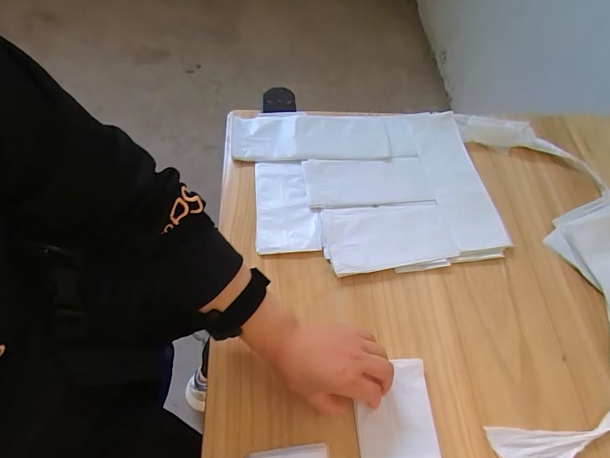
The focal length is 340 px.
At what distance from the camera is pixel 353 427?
1.183 ft

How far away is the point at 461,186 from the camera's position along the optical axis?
0.525 metres

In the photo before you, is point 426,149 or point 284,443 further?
point 426,149

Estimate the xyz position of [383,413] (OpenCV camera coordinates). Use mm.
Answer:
(86, 200, 366)

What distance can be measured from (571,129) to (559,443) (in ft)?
1.679

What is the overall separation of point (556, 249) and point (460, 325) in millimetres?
199

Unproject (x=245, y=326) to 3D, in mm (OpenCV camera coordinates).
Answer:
(-54, 88, 307)

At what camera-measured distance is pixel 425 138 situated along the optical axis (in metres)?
0.568

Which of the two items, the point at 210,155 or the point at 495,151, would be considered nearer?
the point at 495,151

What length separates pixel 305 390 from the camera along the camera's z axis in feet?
1.081

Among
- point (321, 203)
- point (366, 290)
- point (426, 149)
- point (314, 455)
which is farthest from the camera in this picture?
point (426, 149)

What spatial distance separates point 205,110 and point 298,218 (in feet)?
3.758

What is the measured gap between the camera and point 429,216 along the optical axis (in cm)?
49.6

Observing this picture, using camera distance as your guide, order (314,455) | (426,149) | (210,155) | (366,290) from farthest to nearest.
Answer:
(210,155) → (426,149) → (366,290) → (314,455)

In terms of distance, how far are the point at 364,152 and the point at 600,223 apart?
13.81 inches

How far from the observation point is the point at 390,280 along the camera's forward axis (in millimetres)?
447

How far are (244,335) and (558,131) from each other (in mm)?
642

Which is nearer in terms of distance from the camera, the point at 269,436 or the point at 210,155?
the point at 269,436

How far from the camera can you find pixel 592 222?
48.3 cm

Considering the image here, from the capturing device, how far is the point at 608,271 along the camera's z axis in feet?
1.506

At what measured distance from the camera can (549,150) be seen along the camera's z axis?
575 millimetres

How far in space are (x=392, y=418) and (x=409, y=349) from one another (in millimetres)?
81

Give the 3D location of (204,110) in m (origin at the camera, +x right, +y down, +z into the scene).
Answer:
(-0.427, -0.504, 1.427)
